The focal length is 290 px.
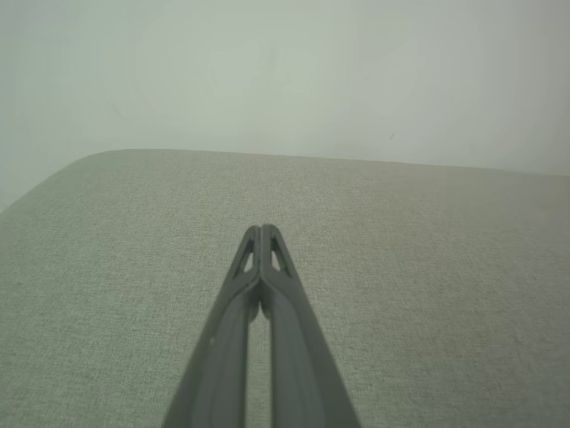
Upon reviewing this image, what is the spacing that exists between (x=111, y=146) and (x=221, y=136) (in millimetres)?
254

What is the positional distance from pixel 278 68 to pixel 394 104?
24.7 cm

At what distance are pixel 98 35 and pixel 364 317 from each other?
66.5cm

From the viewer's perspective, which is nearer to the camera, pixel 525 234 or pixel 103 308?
pixel 103 308

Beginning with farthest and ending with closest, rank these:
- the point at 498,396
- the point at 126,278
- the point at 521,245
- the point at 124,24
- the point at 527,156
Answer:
the point at 527,156 > the point at 124,24 > the point at 521,245 > the point at 126,278 > the point at 498,396

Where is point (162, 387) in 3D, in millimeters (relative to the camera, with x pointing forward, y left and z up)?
(164, 75, -107)

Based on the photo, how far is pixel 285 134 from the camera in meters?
0.636

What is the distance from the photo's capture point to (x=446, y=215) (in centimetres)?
34.2

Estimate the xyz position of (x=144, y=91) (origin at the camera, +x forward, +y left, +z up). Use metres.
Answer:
(0.575, 0.289, 0.253)

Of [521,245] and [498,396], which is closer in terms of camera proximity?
[498,396]

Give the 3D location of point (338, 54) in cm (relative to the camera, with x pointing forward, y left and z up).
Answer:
(56.5, -10.0, 30.1)

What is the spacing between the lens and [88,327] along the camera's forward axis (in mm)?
186

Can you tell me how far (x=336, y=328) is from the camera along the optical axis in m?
0.210

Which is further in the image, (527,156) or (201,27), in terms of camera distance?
(527,156)

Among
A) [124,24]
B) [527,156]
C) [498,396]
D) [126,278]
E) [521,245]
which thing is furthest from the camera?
[527,156]

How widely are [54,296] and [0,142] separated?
68.8cm

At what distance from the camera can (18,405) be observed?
142mm

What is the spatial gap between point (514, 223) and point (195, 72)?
57.0 centimetres

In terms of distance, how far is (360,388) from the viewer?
0.589 ft

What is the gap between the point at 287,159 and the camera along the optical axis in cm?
46.3

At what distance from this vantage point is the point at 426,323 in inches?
8.69

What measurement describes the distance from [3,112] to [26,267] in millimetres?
605

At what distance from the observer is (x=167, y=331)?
7.58 inches
